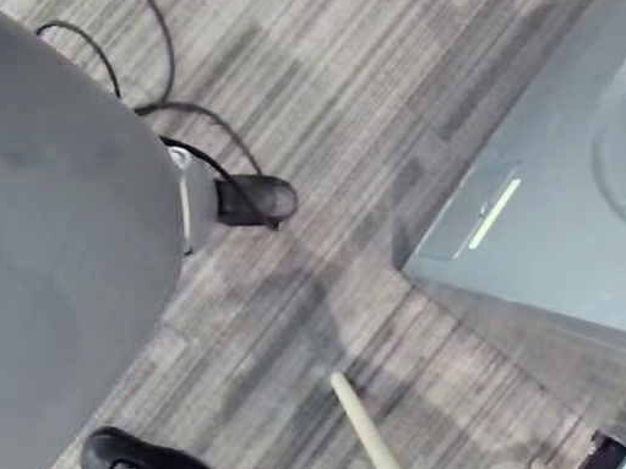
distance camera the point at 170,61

Looks like 62.1 centimetres.

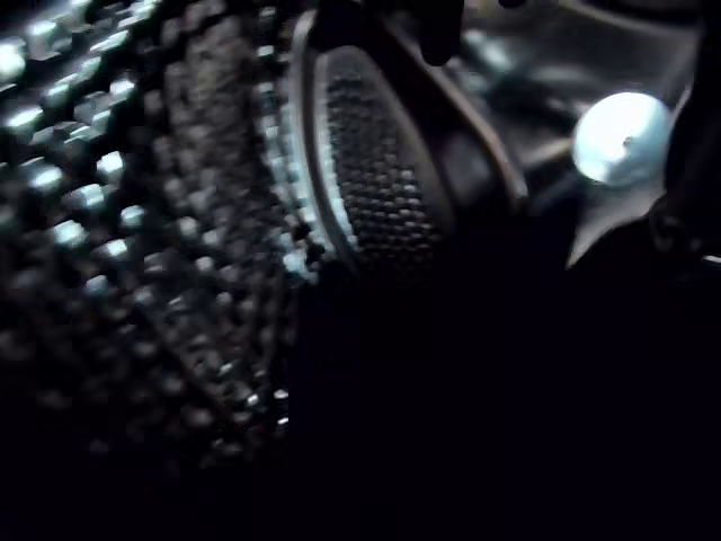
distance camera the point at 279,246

Looks like 6.9 centimetres.

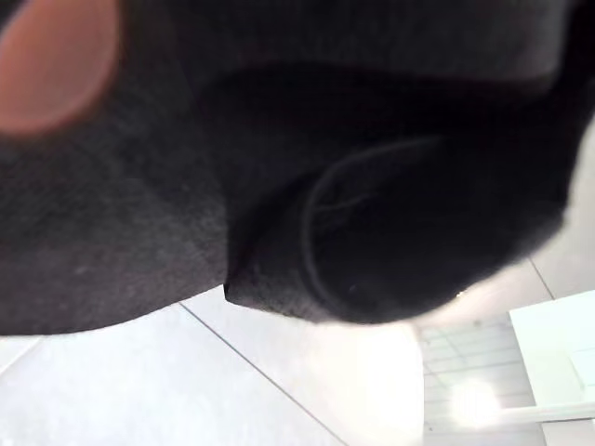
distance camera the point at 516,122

Looks like 6.1 centimetres.

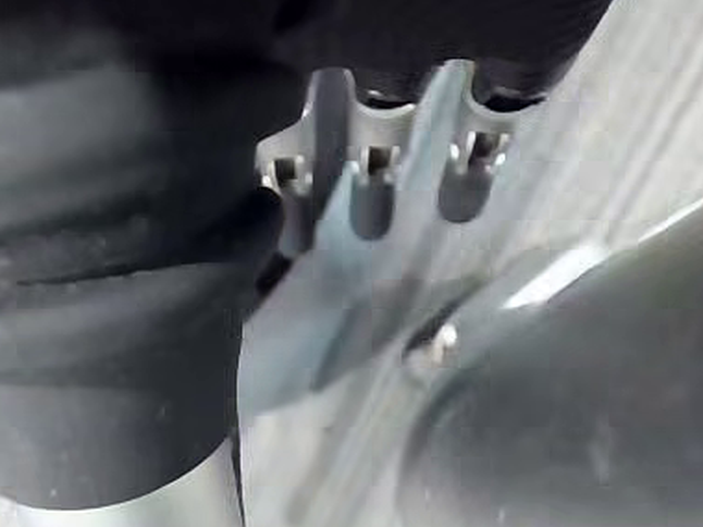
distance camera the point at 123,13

Looks like 4.1 centimetres.

